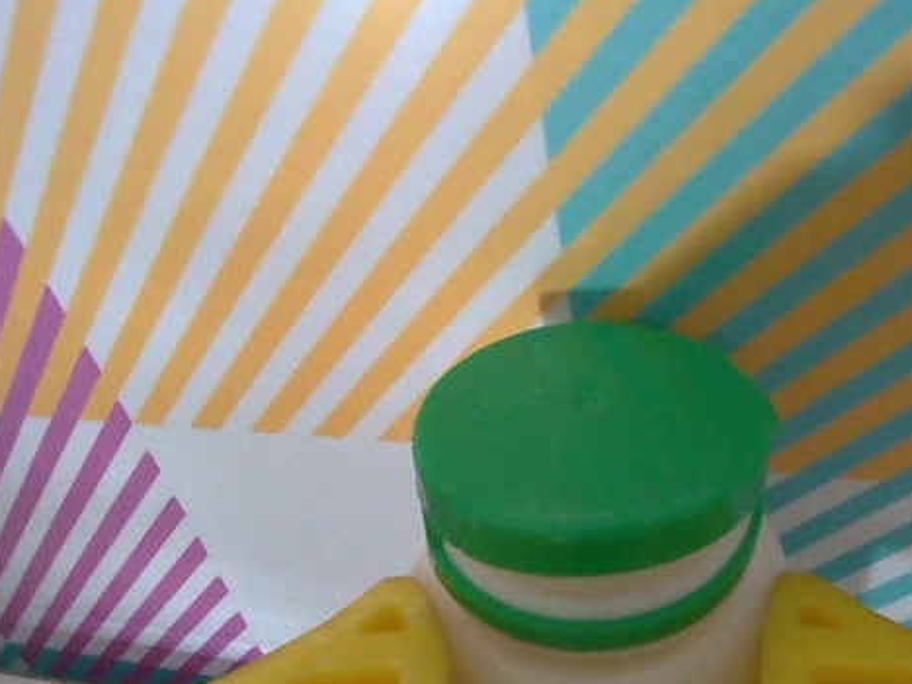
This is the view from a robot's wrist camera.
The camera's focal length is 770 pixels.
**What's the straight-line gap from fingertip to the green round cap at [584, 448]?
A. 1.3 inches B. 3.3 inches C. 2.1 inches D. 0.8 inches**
A

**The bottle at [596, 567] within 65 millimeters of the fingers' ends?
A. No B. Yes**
B

